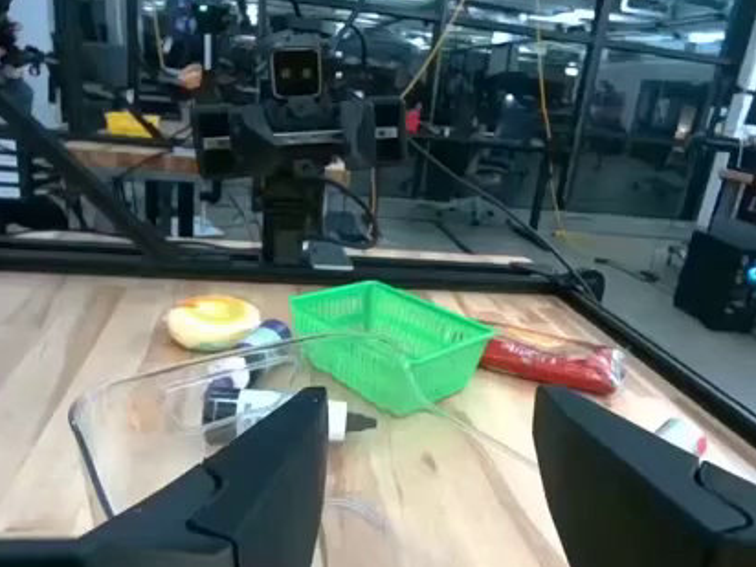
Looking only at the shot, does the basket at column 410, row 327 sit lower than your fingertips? no
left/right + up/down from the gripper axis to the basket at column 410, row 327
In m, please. right by 0.009 meters / down by 0.151 meters
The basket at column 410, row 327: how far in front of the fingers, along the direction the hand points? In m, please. 0.421 meters
